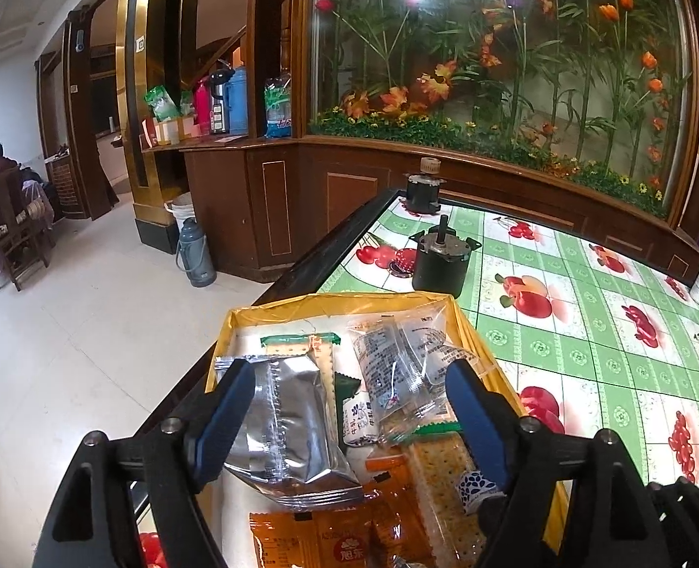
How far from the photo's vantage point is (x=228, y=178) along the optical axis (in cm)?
126.4

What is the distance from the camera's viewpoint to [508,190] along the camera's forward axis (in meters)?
1.03

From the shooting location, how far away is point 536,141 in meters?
0.94

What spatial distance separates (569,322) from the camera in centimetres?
28.1

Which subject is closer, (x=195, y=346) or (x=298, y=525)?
(x=298, y=525)

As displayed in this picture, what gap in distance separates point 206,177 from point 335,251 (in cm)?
126.0

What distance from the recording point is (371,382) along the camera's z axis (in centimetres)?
17.8

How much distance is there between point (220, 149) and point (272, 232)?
0.48 metres

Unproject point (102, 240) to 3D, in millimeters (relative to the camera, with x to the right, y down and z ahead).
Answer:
(-2213, -382, 2005)

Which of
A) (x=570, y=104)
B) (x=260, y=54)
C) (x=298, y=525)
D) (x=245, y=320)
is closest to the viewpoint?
(x=298, y=525)

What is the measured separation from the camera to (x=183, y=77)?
1362 millimetres

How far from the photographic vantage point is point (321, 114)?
119.1cm

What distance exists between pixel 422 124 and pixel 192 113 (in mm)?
1341

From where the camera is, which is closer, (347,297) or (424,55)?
(347,297)

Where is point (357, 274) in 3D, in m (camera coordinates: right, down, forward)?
(0.009, -0.011, 0.340)

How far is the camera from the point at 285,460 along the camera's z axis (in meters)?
0.12

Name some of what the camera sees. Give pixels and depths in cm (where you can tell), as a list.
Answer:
- silver packet (290, 423): 13.8 cm
- green cloth (599, 344): 24.9 cm
- yellow tray (471, 339): 21.2 cm
- black pot (439, 261): 28.6 cm
- clear packet (402, 369)

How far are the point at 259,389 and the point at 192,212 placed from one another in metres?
1.71
